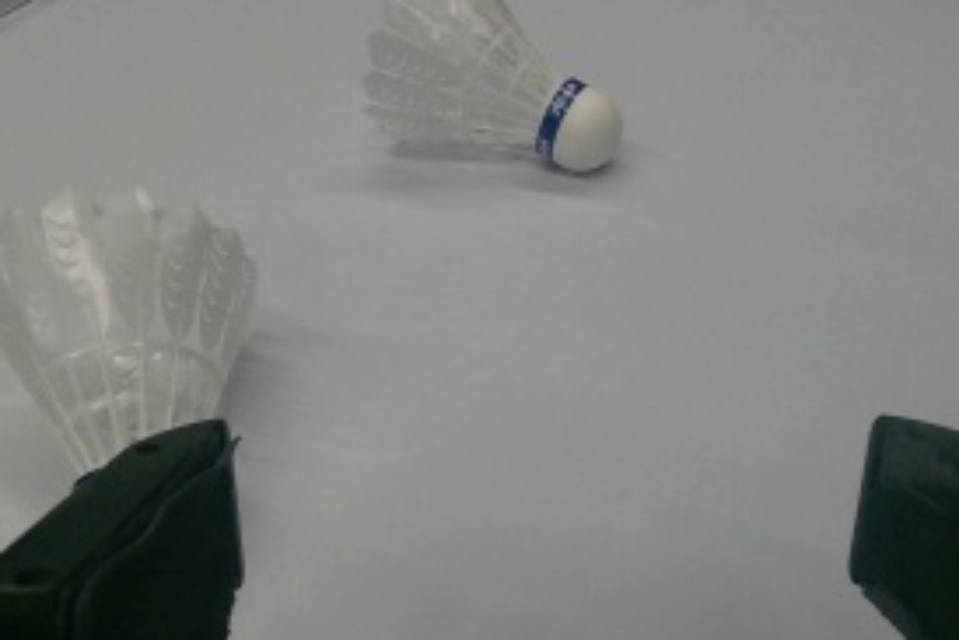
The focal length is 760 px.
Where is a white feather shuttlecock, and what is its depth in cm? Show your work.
Position in the image: (463, 89)
Edges: (374, 52), (591, 88)
Apparent size = sqrt((591 - 374)^2 + (88 - 52)^2) = 220 px
Real size: about 6.9 cm
Distance from the camera = focal length * real size / apparent size = 760 * 6.9 / 220 = 23.8 cm
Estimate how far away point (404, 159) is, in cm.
27.0
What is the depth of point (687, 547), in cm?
15.8
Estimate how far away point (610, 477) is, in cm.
17.1
